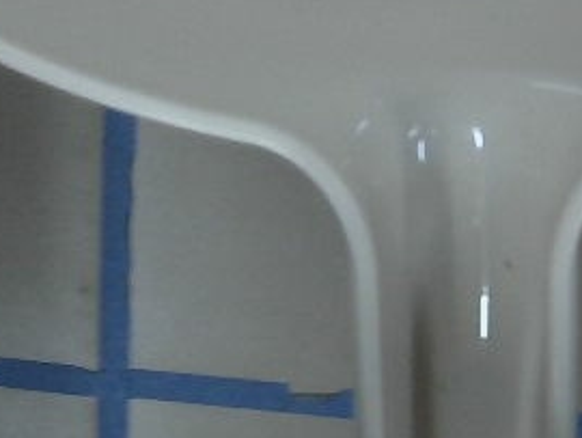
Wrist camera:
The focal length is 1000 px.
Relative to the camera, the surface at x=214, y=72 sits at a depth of 14.7 cm.
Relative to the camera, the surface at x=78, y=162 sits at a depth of 29.9 cm.
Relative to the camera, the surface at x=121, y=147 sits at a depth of 29.6 cm.
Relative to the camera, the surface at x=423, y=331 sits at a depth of 13.3 cm.
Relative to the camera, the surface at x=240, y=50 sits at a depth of 15.3 cm.
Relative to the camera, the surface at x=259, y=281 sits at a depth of 30.1 cm.
